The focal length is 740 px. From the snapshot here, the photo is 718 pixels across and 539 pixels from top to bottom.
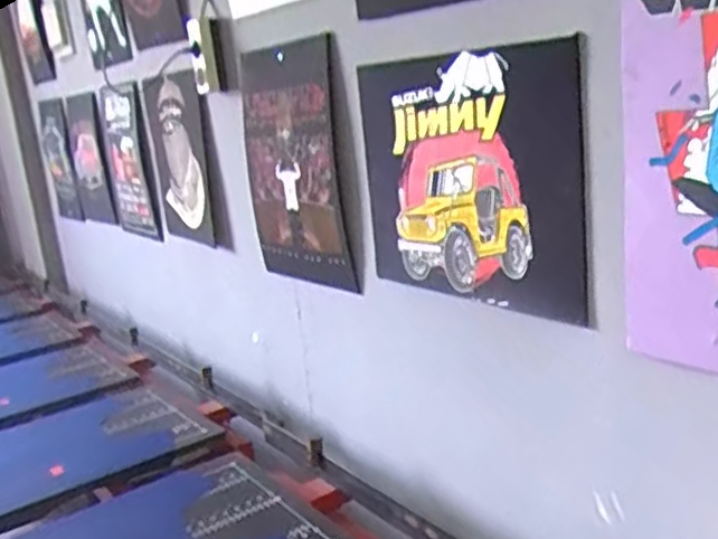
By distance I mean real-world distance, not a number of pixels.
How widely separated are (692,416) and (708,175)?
28.5 centimetres

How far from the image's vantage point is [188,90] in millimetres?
1408

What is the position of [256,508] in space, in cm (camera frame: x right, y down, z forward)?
(-15.3, 35.7, 111.4)

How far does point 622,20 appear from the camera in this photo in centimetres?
69.4

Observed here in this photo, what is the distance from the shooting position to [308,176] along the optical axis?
118.0 cm

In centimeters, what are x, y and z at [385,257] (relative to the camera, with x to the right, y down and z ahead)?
(4.0, -1.8, 112.6)

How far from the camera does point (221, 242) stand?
5.143 ft

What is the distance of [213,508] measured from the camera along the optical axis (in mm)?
1119

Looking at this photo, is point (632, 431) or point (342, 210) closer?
point (632, 431)

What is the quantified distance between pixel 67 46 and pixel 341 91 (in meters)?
1.266

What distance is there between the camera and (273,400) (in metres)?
1.542

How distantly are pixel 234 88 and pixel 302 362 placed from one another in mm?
520

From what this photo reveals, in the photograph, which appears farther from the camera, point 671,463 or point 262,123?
point 262,123

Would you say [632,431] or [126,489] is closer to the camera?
[632,431]

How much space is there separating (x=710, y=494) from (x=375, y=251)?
1.817ft

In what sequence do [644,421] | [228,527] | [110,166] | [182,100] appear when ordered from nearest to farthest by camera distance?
[644,421], [228,527], [182,100], [110,166]

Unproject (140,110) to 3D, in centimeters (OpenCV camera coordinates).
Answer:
(-49.9, -36.4, 169.9)

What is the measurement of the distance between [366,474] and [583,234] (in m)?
0.641

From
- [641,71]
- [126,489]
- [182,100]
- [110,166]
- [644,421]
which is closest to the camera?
[641,71]

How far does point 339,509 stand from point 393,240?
416 millimetres

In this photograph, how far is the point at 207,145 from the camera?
1.465 meters

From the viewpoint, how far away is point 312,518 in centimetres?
108.6

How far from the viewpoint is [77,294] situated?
227.8cm
